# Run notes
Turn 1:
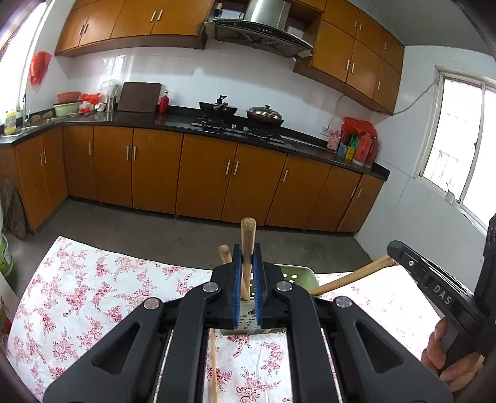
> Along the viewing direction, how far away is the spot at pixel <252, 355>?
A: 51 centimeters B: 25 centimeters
B
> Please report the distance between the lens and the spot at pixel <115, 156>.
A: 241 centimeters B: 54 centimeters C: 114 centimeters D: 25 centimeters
C
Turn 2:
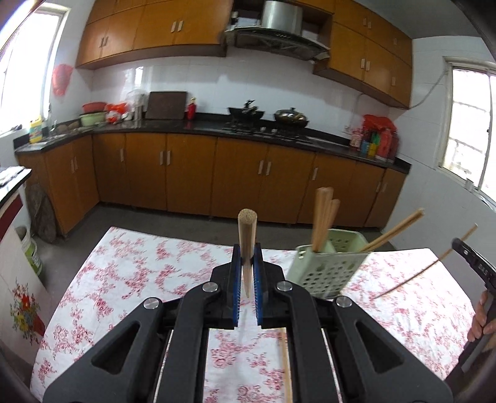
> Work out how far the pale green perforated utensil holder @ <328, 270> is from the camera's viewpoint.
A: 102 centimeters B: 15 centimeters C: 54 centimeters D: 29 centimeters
D
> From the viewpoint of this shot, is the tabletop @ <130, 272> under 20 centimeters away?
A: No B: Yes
A
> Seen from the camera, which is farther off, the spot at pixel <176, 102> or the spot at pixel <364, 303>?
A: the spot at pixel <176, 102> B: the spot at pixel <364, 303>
A
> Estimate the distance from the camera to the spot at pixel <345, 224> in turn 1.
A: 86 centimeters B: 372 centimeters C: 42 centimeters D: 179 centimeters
D
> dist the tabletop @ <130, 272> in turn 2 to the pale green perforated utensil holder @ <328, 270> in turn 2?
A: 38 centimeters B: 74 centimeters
A
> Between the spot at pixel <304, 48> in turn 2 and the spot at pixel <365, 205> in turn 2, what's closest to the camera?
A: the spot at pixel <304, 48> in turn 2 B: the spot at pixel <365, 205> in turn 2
A
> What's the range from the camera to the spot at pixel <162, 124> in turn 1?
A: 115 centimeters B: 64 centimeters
A
